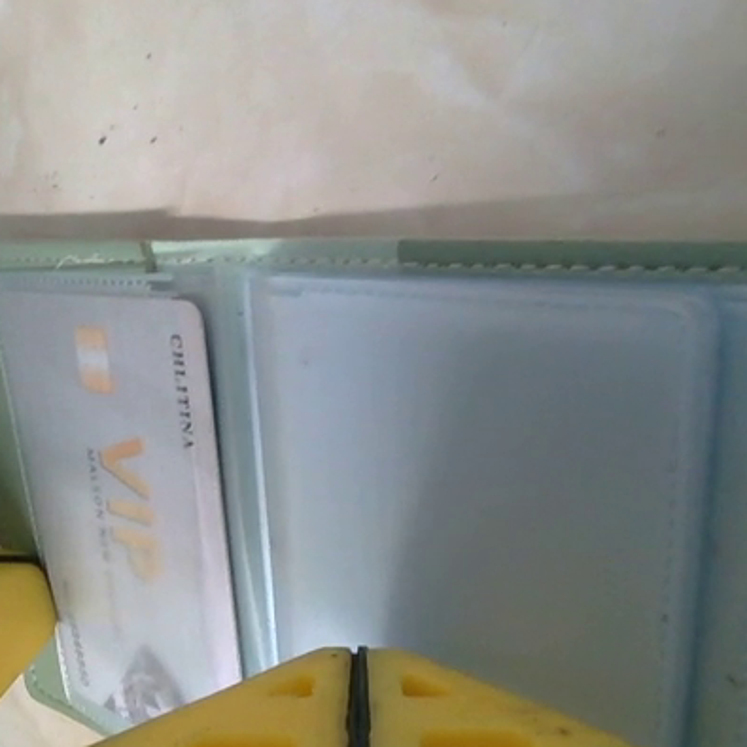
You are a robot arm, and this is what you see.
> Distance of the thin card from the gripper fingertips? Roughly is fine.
roughly 7 cm
